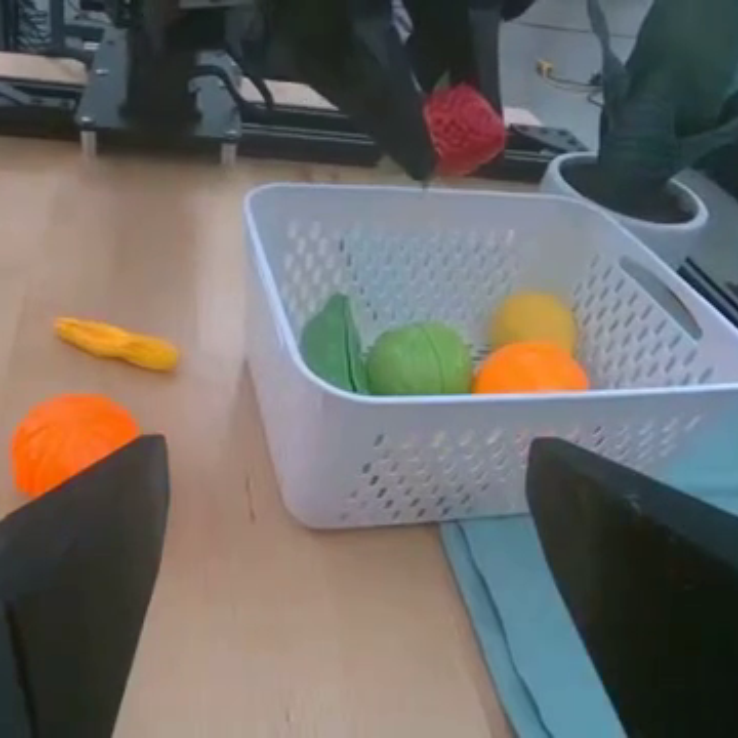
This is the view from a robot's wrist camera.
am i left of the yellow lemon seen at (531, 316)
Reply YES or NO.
YES
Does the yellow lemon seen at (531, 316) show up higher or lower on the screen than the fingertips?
higher
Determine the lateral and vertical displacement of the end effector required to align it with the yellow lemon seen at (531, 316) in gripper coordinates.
right by 12.4 centimeters and down by 4.3 centimeters
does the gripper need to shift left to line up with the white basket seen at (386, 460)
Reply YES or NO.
NO
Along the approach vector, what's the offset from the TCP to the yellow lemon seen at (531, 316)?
23.8 centimeters
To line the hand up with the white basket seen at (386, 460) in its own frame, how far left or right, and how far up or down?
right by 3.0 centimeters and down by 6.2 centimeters
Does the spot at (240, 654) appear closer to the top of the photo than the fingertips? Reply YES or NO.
NO
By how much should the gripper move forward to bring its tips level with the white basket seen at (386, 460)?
11.8 centimeters
